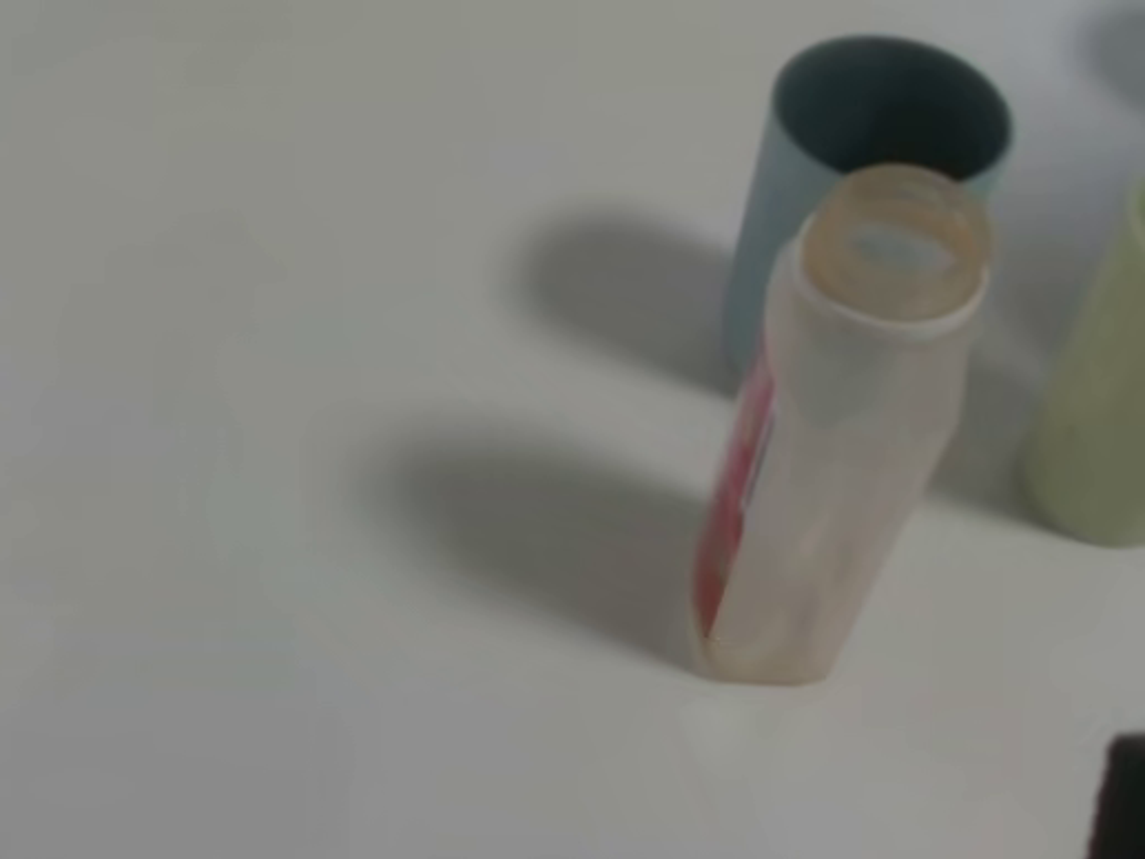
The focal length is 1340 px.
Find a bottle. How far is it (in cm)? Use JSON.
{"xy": [851, 392], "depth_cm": 30.9}
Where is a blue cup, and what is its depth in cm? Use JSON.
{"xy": [858, 100], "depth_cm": 40.9}
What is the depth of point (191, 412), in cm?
44.4
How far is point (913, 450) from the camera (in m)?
0.319
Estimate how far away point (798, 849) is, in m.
0.358
